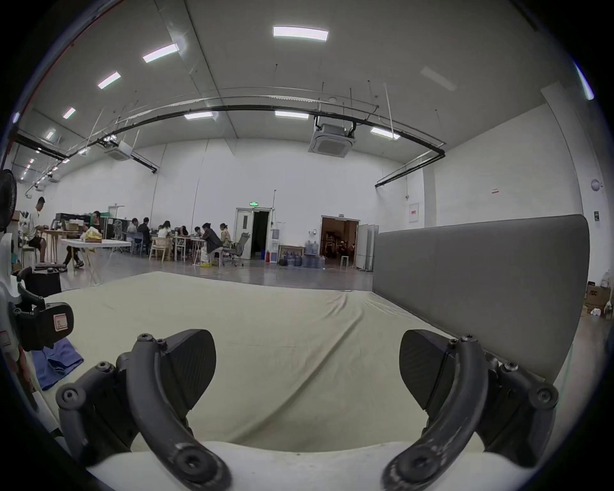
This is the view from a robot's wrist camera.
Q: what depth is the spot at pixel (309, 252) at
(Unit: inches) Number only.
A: 270.4
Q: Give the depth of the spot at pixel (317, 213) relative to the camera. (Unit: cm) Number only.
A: 723.5
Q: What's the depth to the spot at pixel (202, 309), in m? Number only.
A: 0.758
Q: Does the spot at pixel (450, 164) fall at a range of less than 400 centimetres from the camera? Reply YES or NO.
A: NO
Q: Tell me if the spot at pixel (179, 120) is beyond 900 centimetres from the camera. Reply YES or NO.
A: NO
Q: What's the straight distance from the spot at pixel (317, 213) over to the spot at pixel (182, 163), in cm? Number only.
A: 657.5
